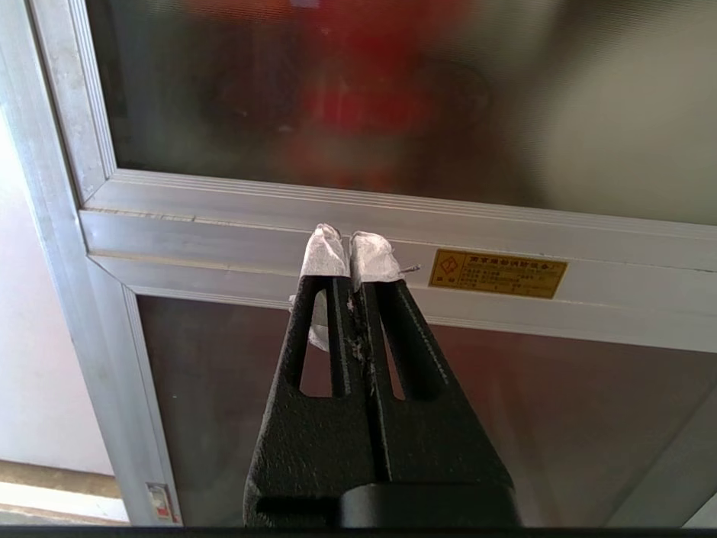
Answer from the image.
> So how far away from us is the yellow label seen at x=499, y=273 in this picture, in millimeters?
353 millimeters
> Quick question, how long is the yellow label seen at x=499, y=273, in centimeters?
9.2 centimeters
